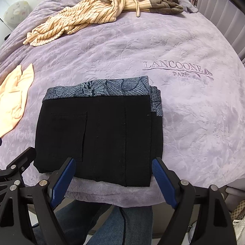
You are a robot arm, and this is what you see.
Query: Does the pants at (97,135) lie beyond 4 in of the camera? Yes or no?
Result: yes
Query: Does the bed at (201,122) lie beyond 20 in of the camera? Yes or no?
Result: no
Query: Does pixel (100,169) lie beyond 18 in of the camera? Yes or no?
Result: no
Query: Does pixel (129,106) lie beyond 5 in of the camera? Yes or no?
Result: yes
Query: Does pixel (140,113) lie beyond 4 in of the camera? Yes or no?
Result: yes
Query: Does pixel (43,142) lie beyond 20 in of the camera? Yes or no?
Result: no
